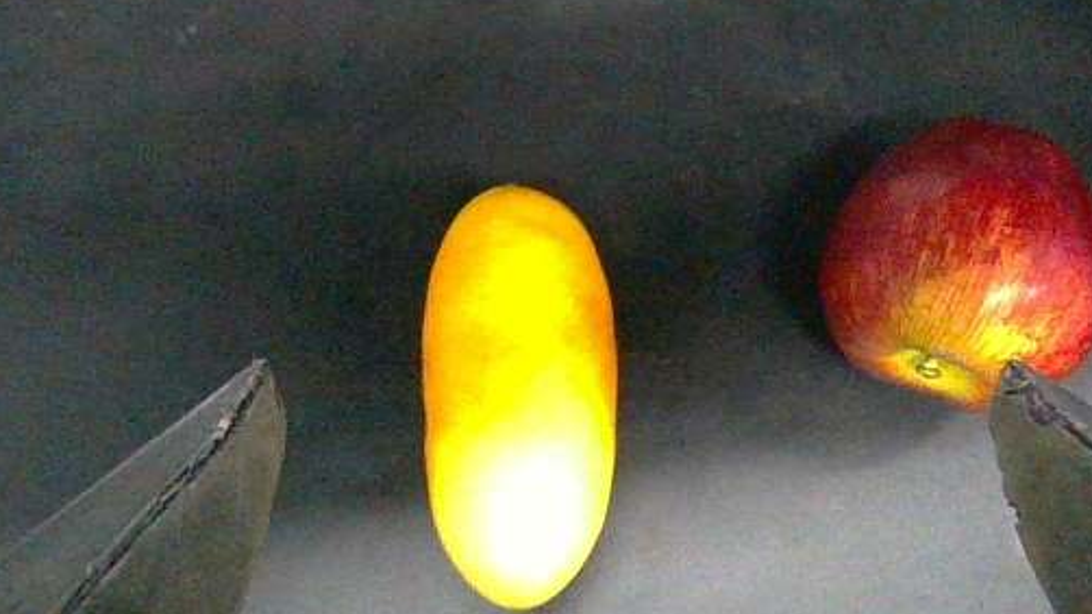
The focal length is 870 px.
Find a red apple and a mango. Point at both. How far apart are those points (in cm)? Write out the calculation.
Red apple: at (966, 255), depth ≈ 22.3 cm
Mango: at (520, 395), depth ≈ 22.0 cm
Offset across the image ≈ 12.0 cm
Depth offset = 22.3 - 22.0 = 0.3 cm
Straight-line distance = √(offset across the image² + depth offset²) = √(12.0² + 0.3²) = 12.0 cm
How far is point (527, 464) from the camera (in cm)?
21.6
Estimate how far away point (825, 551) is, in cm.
25.6
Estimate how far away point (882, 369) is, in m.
0.250
